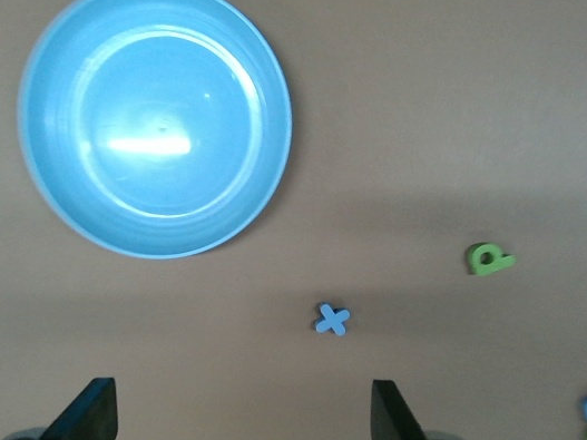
Project the fingertip-to-blue plate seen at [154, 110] vector onto the approach axis: how long is it?
(A) 56 mm
(B) 101 mm
(C) 325 mm
(D) 181 mm
Answer: D
how far sideways is the blue plate from the tool tip
(A) 80 mm to the right
(B) 80 mm to the left
Answer: B
how far is the blue plate off the gripper line vertically in the hand cam
(A) 147 mm up
(B) 147 mm down
Answer: A
